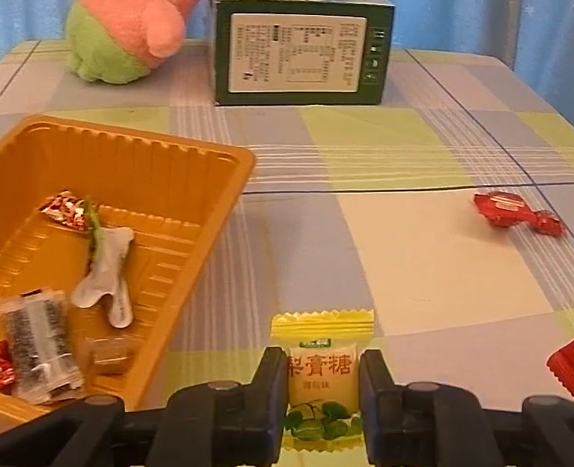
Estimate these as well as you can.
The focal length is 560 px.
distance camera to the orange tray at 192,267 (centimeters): 33
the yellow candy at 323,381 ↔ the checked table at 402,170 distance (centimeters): 43
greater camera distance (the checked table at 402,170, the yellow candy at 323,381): checked table
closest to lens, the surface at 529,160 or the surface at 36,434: surface at 36,434
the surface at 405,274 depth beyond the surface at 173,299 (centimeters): 13
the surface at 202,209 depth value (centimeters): 45
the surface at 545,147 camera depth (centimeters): 62
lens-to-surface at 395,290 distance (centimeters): 42
